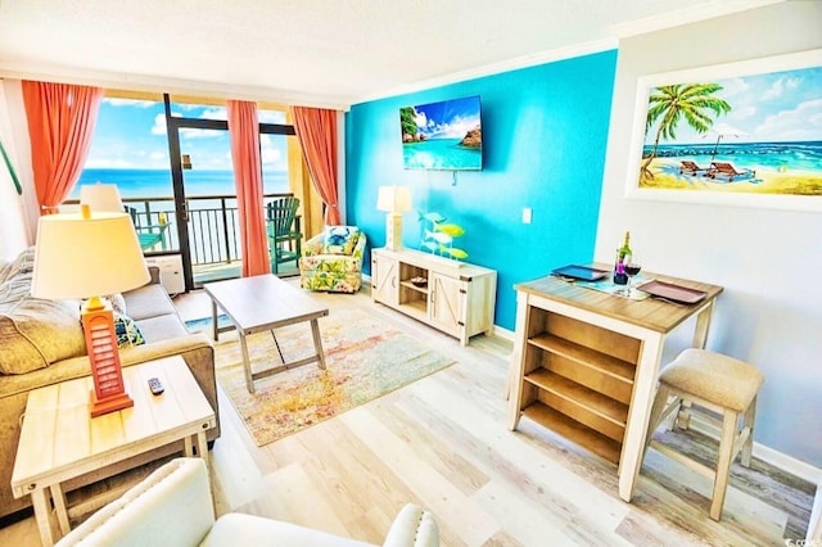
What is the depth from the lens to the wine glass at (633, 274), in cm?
204.3
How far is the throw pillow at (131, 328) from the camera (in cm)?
194.5
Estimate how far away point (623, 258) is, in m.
2.125
